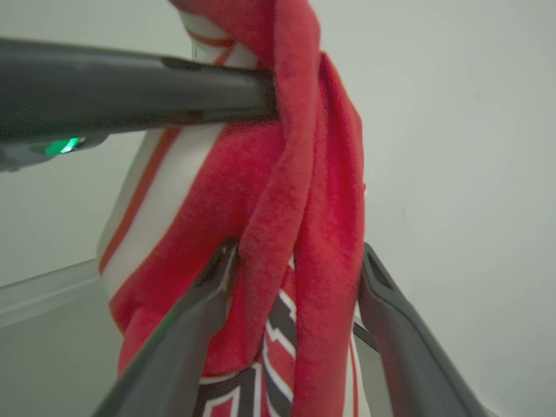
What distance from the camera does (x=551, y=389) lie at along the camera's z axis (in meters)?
0.424

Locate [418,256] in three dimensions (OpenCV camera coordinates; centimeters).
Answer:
(30.1, 10.2, 57.9)

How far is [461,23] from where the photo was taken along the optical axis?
440 millimetres

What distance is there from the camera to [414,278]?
59.9cm

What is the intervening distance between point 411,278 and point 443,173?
0.243 m

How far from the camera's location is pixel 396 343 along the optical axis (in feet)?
0.216

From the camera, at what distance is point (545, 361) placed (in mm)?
426

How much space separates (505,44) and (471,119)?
11.2 cm

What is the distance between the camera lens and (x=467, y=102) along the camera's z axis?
457 mm

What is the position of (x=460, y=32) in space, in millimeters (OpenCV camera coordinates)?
(294, -287, 445)

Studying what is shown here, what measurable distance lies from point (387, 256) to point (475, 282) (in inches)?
7.40

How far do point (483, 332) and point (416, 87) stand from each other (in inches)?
19.33

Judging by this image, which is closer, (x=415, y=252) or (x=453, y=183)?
(x=453, y=183)

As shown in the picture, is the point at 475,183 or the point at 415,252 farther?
the point at 415,252

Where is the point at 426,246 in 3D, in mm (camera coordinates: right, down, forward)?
(309, 78, 561)

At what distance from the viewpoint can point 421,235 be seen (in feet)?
1.859

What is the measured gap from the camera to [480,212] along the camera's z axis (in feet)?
1.547

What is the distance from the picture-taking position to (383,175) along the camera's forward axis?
0.608 m

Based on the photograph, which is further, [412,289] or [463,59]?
[412,289]

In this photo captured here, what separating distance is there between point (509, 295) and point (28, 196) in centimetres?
86.7

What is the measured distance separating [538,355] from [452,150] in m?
0.401
